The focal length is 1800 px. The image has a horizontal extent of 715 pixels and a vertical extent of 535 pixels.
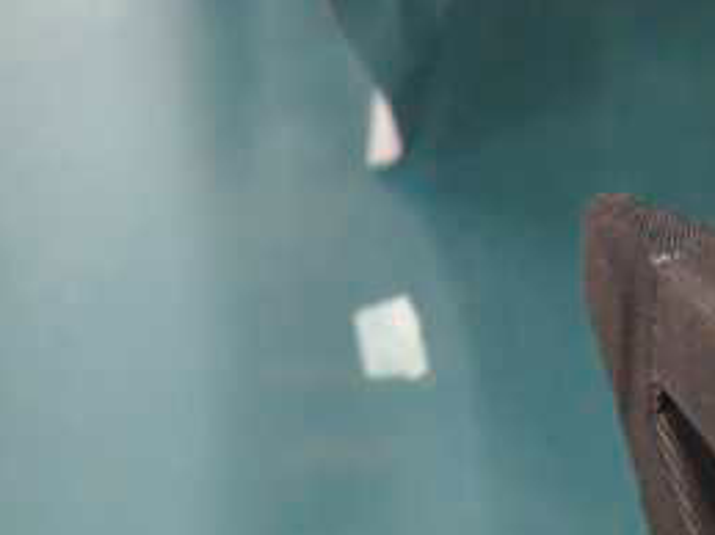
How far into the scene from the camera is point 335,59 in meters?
0.37

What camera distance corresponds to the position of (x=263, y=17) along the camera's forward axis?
14.83 inches

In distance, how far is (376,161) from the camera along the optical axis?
36.7cm

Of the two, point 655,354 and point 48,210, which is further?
point 48,210

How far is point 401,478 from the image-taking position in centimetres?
35.1

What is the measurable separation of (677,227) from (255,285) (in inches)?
9.03

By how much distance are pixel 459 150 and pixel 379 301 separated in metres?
0.04

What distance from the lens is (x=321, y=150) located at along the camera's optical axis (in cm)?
36.9

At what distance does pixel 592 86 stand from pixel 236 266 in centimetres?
8.2

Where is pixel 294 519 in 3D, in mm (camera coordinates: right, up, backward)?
(-12, -49, -349)

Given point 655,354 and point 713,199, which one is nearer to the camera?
point 655,354

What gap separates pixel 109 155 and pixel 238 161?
0.03 metres

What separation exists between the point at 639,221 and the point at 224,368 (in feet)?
0.74

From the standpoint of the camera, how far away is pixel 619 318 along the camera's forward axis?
14.2 centimetres

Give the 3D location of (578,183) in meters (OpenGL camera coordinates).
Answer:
(0.045, 0.017, -0.365)

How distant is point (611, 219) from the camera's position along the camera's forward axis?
144 mm

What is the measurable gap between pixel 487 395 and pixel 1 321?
0.323ft

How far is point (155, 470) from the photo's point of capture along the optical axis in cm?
35.3

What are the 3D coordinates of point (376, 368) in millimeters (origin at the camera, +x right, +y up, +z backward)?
(4, -20, -357)

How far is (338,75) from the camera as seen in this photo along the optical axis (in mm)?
373
